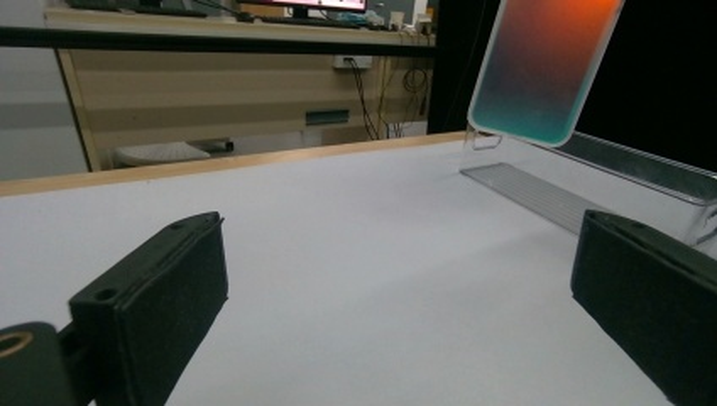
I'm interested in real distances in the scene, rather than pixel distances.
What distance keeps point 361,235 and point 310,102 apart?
1.308 m

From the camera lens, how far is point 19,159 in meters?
1.115

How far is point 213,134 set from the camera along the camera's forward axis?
1.409 m

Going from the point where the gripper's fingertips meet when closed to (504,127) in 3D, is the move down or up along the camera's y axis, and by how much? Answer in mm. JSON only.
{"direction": "up", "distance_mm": 61}

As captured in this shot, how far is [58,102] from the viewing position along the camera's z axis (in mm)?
1098

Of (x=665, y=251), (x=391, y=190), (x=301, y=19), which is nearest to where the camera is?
(x=665, y=251)

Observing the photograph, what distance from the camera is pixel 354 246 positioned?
1.031ft

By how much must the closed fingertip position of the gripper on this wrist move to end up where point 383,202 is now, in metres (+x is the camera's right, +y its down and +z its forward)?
(0.016, -0.009, 0.280)

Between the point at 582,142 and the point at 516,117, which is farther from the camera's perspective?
the point at 582,142

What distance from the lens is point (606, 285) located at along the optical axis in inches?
3.28

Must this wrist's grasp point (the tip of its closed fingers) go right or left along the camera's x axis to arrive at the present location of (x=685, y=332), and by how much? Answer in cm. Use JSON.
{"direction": "right", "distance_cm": 4.9}

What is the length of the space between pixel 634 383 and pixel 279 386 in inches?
7.89

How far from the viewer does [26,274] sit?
250mm

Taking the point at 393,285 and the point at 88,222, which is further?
the point at 88,222

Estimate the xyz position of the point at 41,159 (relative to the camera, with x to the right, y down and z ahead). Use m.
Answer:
(-0.996, -0.136, 1.142)

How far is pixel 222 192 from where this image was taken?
0.386 metres

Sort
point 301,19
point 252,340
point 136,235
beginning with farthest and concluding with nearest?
point 301,19
point 136,235
point 252,340

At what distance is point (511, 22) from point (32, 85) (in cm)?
133.6

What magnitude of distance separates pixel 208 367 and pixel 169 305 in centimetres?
15.4

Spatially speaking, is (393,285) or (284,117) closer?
(393,285)

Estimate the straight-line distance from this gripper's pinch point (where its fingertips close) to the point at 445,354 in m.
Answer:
0.140

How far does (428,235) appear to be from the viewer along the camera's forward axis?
0.339m

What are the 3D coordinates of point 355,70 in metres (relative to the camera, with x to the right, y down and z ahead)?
(-0.013, -0.568, 1.567)

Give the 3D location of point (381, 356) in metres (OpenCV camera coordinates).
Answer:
(0.013, 0.089, 0.213)

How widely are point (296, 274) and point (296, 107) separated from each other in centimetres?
134.2

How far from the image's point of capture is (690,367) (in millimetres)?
65

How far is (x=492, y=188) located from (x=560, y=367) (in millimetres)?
261
